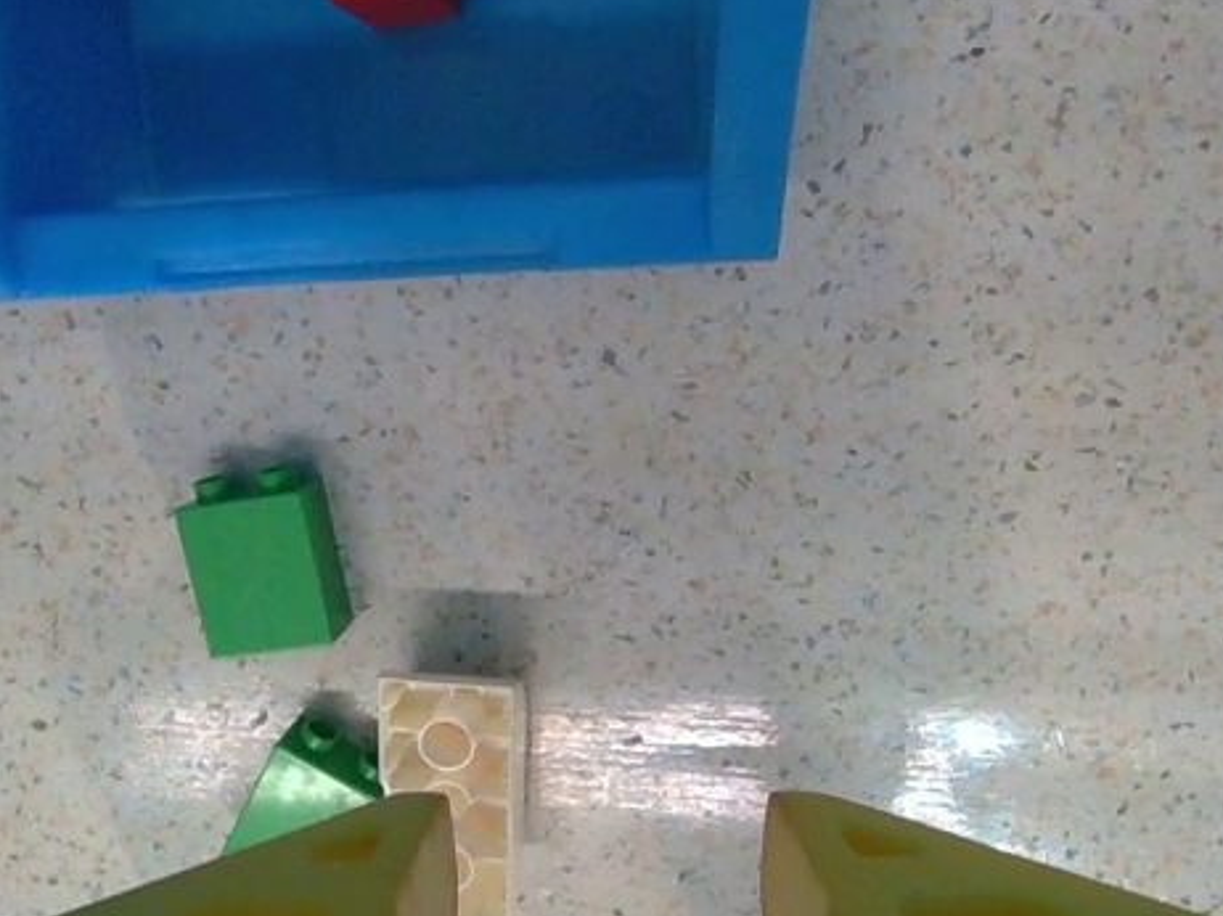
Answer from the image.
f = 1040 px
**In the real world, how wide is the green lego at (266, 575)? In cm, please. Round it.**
roughly 3 cm

